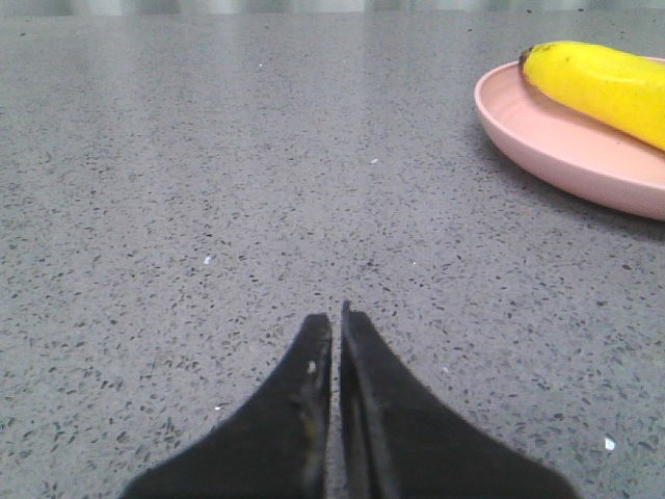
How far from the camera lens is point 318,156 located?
0.29 meters

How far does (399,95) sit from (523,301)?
0.738ft

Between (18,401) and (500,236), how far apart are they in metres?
0.19

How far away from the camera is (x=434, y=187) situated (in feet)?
0.87

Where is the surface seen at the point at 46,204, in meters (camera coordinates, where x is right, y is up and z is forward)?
(-0.140, 0.012, 0.252)

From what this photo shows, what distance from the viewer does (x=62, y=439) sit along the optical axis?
147mm

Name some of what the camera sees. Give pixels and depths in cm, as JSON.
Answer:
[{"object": "plate", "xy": [561, 145], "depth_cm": 29.8}]

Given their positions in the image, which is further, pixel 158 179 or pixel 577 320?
pixel 158 179

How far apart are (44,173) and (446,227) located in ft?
0.70

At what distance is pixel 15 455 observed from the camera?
0.14m

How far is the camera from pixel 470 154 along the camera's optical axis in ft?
0.97

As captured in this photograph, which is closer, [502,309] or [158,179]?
[502,309]

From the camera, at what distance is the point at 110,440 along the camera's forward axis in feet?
0.48

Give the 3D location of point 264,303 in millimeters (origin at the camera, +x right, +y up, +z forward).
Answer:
(-26, -28, 193)

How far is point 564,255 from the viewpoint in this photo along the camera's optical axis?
21.7 centimetres

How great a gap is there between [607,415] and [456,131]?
20.6cm

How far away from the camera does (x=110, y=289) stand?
0.656 ft

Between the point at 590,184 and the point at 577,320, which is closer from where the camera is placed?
the point at 577,320
